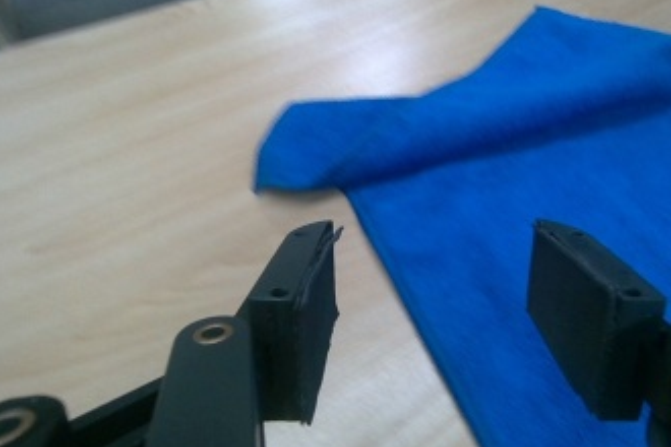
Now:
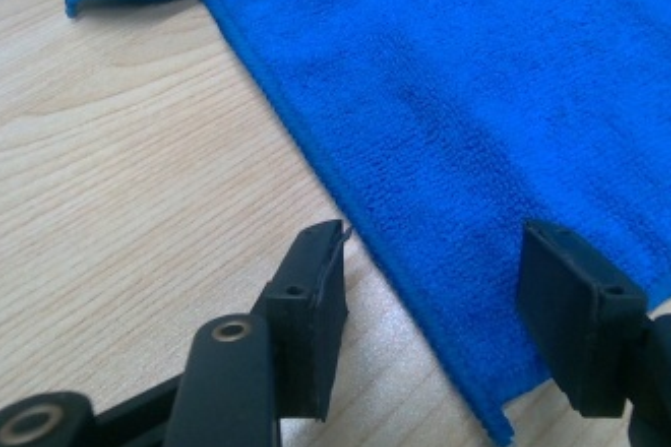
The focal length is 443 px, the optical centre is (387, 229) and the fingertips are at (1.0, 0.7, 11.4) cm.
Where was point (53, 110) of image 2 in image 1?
[239, 262]
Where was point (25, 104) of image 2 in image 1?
[221, 255]
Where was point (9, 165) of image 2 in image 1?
[209, 300]
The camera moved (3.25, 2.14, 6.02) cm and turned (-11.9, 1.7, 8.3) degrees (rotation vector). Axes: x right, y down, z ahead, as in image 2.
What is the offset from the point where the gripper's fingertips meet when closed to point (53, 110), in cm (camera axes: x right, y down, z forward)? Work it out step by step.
Match in image 1: (239, 262)
Lens distortion: small
Without the rotation = (239, 262) rotated by (11.9, -1.7, -8.3) degrees = (224, 192)
Shift in x = 224 - 53 = 171 px
Pixels from centre = 224 - 387 = -163 px
Depth = (focal length · move right - pixels from centre · move ahead) / shift = (443 · 3.25 - (-163) · 6.02) / 171 = (1439.75 - (-981.26)) / 171 = 2421.01 / 171 = 14.2 cm
Right of the camera = (x - centre x) · depth / focal length = (53 - 387) · 14.2 / 443 = -10.7 cm
Down from the camera = (y - centre y) · depth / focal length = (110 - 229) · 14.2 / 443 = -3.8 cm
Offset = (right, down, depth) - fingertips = (-10.7, -3.8, 14.2) - (1.0, 0.7, 11.4) = (-11.7, -4.5, 2.8) cm
Between the fingers? no
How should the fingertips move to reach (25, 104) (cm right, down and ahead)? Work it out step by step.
Match in image 1: (221, 255)
Lens distortion: small
Without the rotation = (221, 255) rotated by (11.9, -1.7, -8.3) degrees = (204, 188)
Shift in x = 204 - 25 = 179 px
Pixels from centre = 204 - 387 = -183 px
Depth = (focal length · move right - pixels from centre · move ahead) / shift = (443 · 3.25 - (-183) · 6.02) / 179 = (1439.75 - (-1101.66)) / 179 = 2541.41 / 179 = 14.2 cm
Right of the camera = (x - centre x) · depth / focal length = (25 - 387) · 14.2 / 443 = -11.6 cm
Down from the camera = (y - centre y) · depth / focal length = (104 - 229) · 14.2 / 443 = -4.0 cm
Offset = (right, down, depth) - fingertips = (-11.6, -4.0, 14.2) - (1.0, 0.7, 11.4) = (-12.6, -4.7, 2.8) cm
Between the fingers? no
